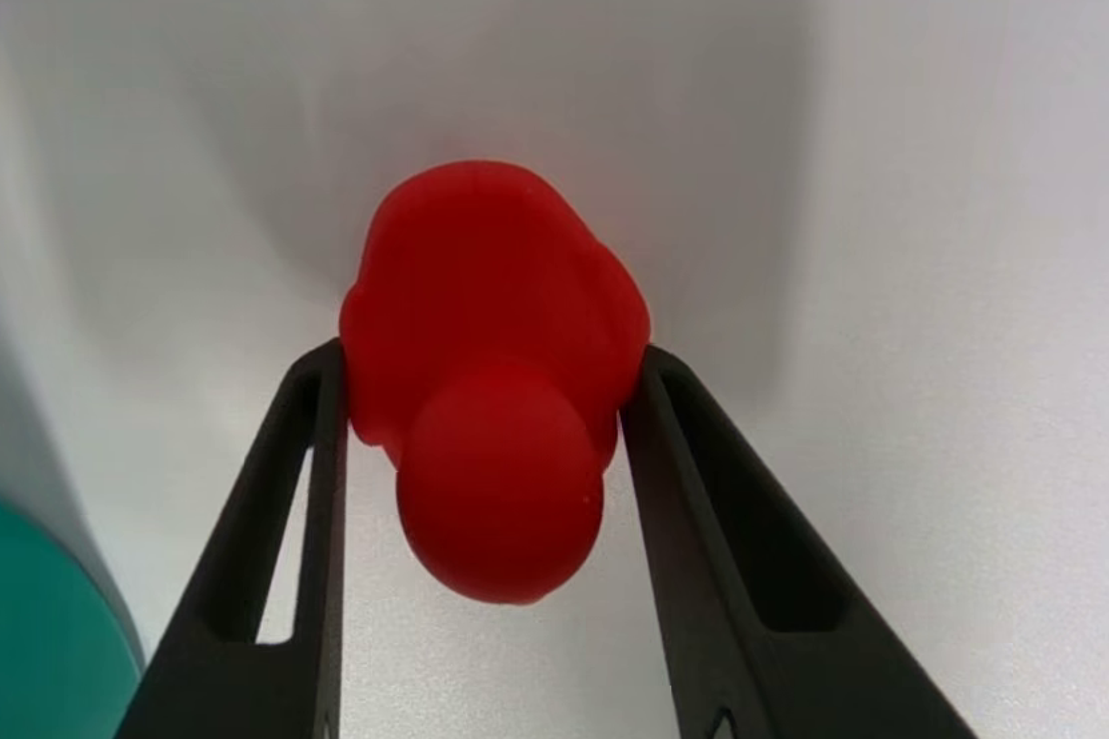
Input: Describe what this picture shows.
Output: A smooth red object with a round knob sits between two black gripper fingers above a pale surface, with a teal rounded object partly visible at the lower left.
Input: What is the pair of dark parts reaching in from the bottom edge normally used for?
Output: Gripping and holding things
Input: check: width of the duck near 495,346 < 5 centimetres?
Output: yep
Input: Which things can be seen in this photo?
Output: A red rounded object, two black gripper fingers, part of a teal rounded object and a pale surface.
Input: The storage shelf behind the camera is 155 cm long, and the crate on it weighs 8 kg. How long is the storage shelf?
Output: The storage shelf is 155 cm long.
